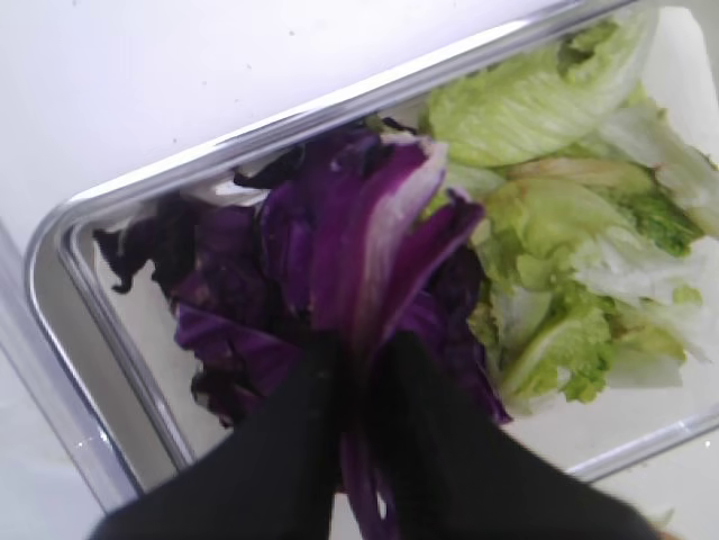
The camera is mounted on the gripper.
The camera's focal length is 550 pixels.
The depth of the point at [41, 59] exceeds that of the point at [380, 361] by 5.8 cm.
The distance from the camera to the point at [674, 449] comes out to 23.2 cm.
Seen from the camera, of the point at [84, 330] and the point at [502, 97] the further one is the point at [84, 330].
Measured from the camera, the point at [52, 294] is 18.1 cm away.
